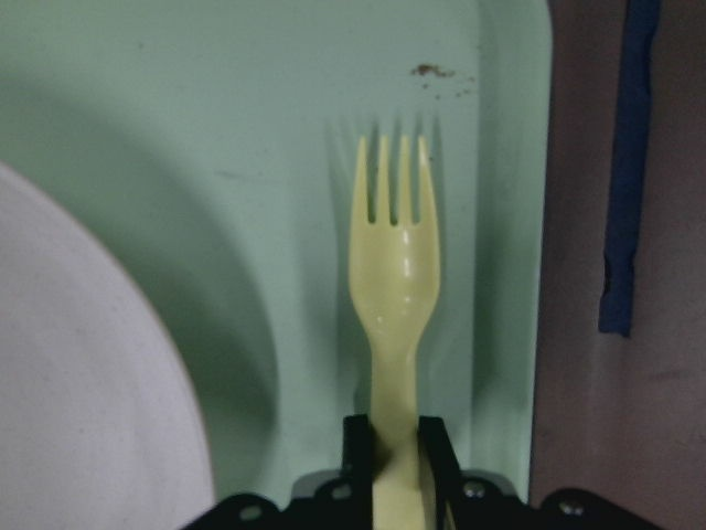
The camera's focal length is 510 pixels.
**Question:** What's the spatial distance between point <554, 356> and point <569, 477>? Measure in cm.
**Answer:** 4 centimeters

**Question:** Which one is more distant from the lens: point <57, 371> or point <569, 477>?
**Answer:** point <569, 477>

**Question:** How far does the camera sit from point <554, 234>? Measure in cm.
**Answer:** 15 centimeters

